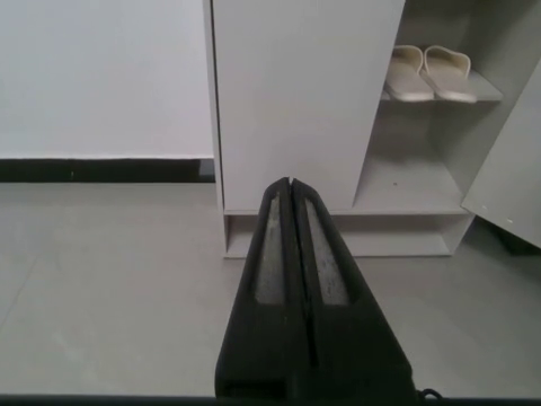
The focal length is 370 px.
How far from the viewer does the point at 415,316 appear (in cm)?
73.7

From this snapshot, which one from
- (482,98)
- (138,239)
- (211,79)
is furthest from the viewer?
(138,239)

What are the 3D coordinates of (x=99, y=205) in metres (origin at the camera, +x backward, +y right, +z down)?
(-0.899, -0.421, 0.007)

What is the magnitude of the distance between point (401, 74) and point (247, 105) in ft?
0.99

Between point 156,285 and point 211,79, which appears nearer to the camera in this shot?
point 211,79

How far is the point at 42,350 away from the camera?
2.131 ft

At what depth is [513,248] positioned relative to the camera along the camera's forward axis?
874mm

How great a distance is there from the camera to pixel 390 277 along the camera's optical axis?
0.80m

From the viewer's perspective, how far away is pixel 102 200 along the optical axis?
2.996 feet

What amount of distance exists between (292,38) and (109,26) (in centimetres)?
43.7

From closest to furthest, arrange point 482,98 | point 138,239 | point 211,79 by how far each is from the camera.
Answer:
point 211,79
point 482,98
point 138,239

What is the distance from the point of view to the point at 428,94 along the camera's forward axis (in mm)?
603

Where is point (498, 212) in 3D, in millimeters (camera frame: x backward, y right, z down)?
(-696, 424, 18)

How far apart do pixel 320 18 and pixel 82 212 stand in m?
0.71

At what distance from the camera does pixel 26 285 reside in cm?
73.5

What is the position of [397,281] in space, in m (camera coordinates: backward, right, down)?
(-0.793, 0.269, 0.167)

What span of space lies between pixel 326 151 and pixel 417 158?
346mm

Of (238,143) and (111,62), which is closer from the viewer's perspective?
(238,143)

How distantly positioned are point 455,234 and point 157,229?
2.181ft

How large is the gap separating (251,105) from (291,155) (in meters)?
0.11

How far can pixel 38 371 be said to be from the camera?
62.7 cm

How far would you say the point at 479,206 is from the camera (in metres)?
0.72
